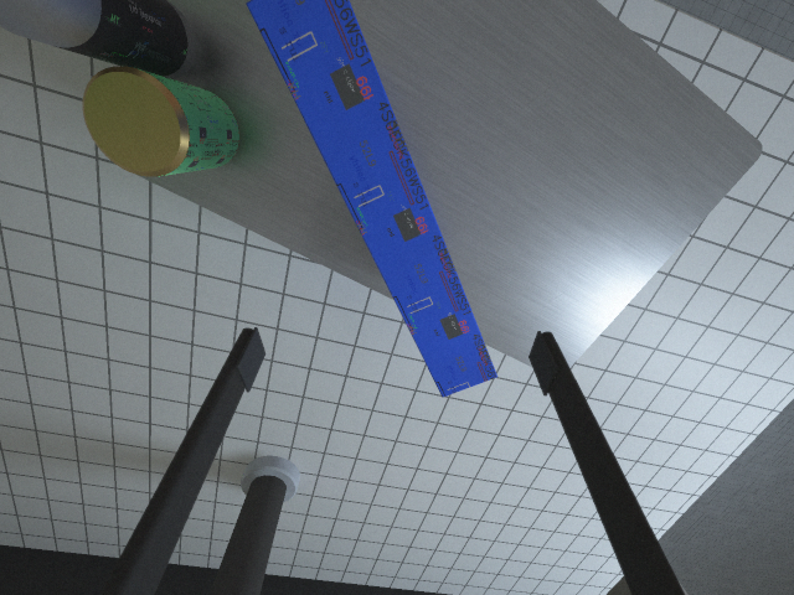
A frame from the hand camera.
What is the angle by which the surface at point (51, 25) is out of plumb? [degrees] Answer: 25
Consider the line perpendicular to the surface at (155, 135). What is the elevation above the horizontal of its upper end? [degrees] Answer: 90
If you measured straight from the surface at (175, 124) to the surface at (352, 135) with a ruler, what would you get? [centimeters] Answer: 16
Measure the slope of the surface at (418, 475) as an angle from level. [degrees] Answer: 0
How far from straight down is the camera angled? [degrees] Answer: 25
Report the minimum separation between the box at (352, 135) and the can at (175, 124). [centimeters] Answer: 9
